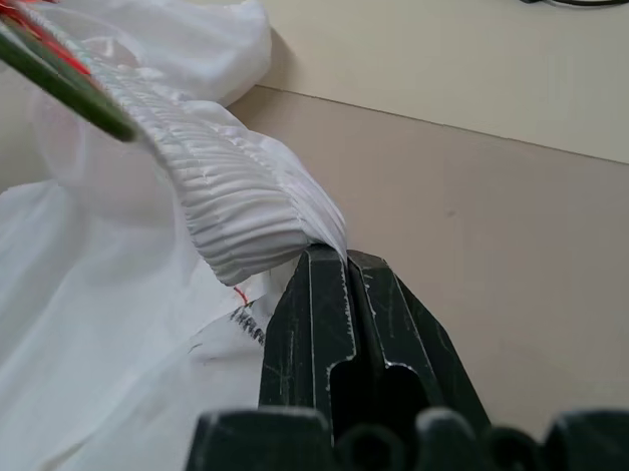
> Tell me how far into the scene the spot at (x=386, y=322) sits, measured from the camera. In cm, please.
Maybe 6.4cm.
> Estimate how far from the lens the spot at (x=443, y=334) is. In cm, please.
The depth is 6.6cm.
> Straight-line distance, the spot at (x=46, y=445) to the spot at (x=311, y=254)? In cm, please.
18.8cm
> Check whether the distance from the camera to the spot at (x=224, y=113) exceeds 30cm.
Nope.
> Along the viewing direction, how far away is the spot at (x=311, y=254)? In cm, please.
The depth is 7.8cm.
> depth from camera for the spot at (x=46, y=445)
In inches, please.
7.2in from the camera.
